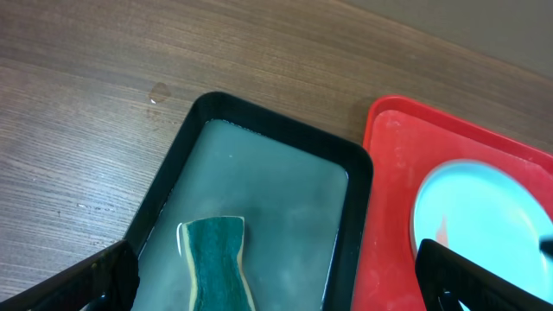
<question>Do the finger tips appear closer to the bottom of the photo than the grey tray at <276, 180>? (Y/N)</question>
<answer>Y.</answer>
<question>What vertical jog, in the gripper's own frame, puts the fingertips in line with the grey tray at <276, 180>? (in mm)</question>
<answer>Down 81mm.</answer>
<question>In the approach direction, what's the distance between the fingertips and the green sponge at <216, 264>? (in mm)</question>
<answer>~94mm.</answer>
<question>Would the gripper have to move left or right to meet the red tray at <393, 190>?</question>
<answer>Right.</answer>
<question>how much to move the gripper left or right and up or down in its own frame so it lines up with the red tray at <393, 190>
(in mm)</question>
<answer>Right 133mm / down 103mm.</answer>
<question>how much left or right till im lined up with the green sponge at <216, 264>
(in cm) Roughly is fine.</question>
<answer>Left 5cm.</answer>
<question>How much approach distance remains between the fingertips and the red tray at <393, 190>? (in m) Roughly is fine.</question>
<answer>~0.20m.</answer>
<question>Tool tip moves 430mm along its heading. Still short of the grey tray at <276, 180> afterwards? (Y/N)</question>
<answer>N.</answer>
